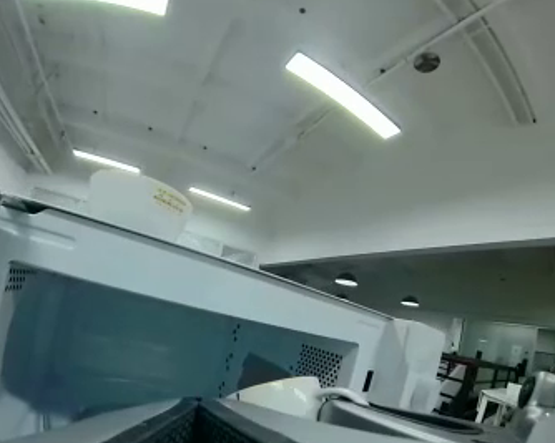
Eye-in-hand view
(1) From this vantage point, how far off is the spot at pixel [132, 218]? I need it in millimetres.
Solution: 168 mm.
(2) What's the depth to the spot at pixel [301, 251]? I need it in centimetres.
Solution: 470.8 cm.
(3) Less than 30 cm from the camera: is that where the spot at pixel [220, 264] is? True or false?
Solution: True.
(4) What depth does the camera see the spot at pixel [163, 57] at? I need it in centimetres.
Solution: 293.4 cm.
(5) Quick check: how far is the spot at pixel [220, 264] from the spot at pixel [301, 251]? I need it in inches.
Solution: 181.6 in.
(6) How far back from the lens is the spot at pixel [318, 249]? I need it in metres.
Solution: 4.425 m.
